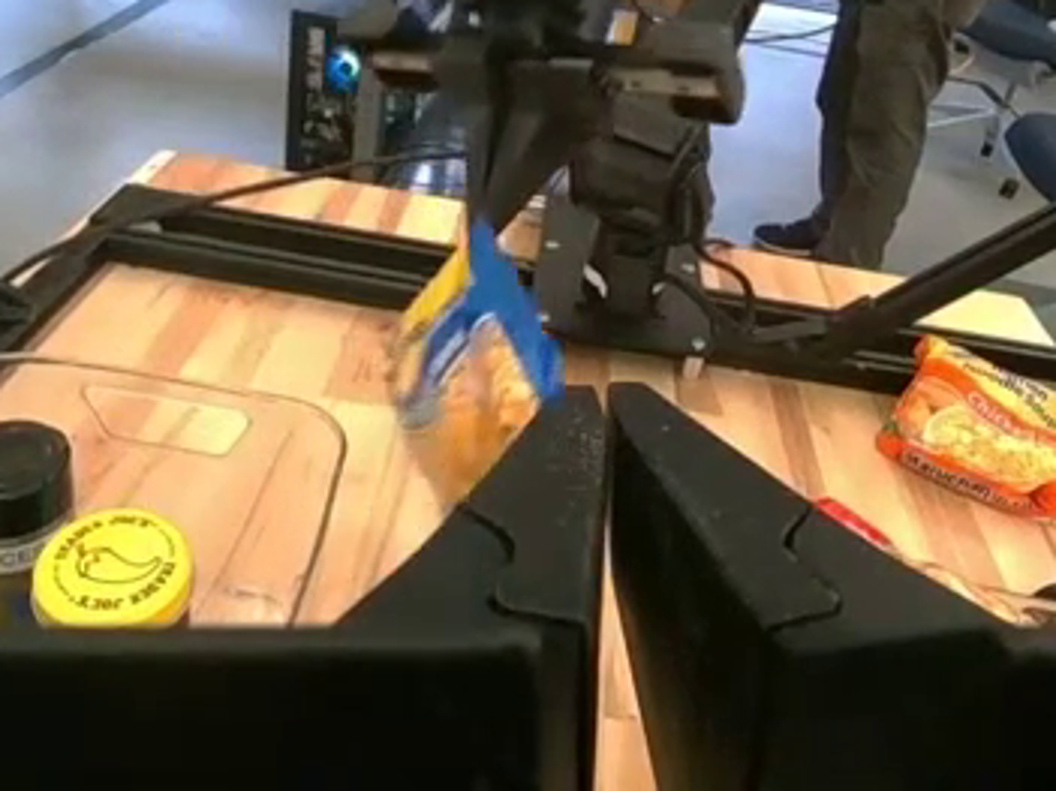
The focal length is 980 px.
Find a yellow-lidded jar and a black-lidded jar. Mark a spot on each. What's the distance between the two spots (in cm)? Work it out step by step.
Yellow-lidded jar: pixel (112, 578), depth ≈ 30.9 cm
Black-lidded jar: pixel (7, 461), depth ≈ 35.3 cm
Difference in the image plane ≈ 6.4 cm
Depth difference = 35.3 - 30.9 = 4.4 cm
Straight-line distance = sqrt(difference in the image plane^2 + depth difference^2) = sqrt(6.4^2 + 4.4^2) = 7.8 cm
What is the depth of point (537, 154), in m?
0.418
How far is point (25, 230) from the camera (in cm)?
232.6
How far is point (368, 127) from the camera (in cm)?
206.4
